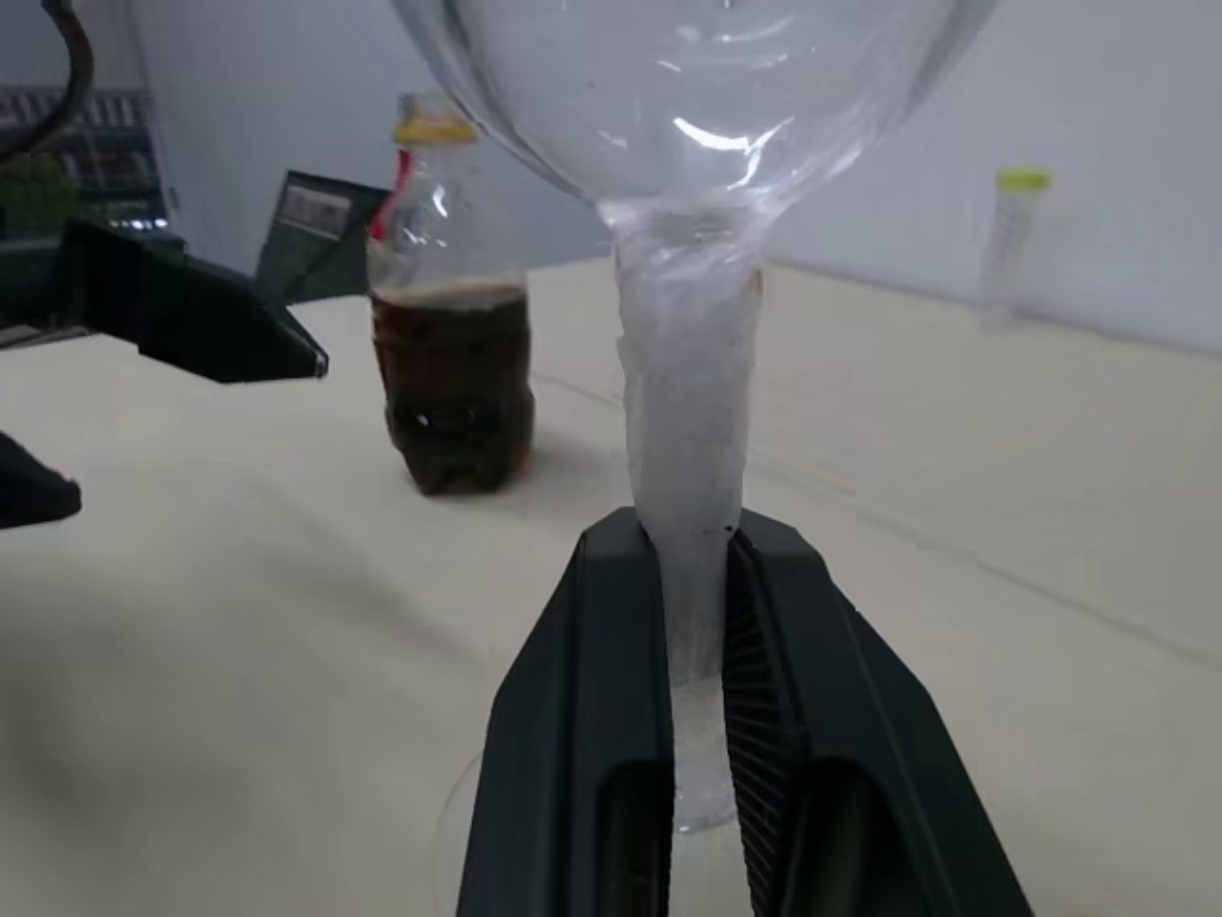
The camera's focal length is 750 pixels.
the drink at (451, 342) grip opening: 2.2 in
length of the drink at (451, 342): 3.3 in
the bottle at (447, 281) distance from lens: 11.1 in
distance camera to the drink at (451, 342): 11.4 in
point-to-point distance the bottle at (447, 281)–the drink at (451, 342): 0.9 in
